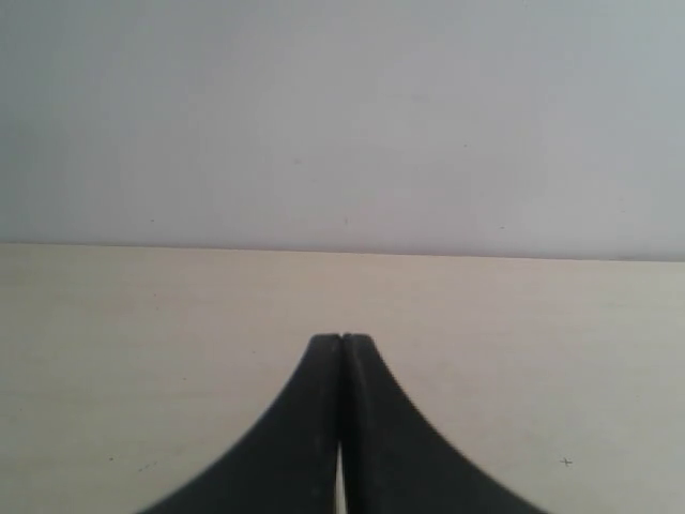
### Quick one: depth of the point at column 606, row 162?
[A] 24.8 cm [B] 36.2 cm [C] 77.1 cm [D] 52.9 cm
C

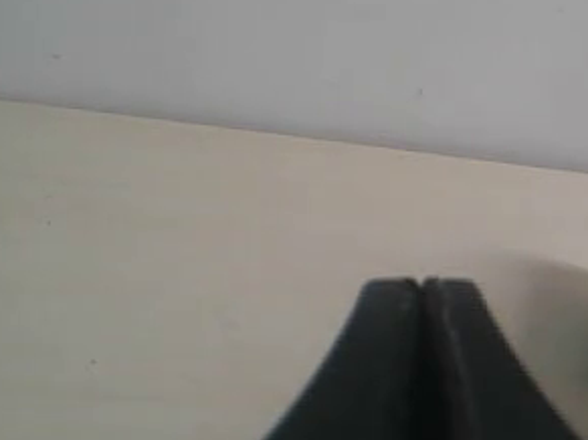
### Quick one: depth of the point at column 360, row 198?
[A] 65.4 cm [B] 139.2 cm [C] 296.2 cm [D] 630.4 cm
A

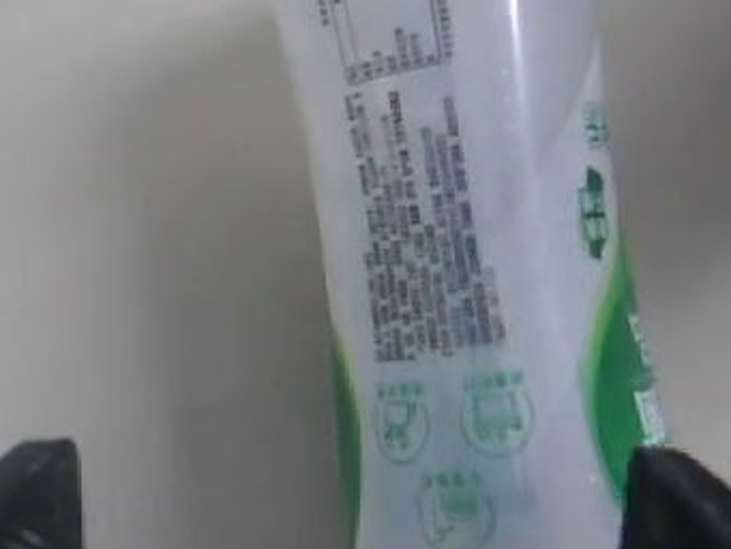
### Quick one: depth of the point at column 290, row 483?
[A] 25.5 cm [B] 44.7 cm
A

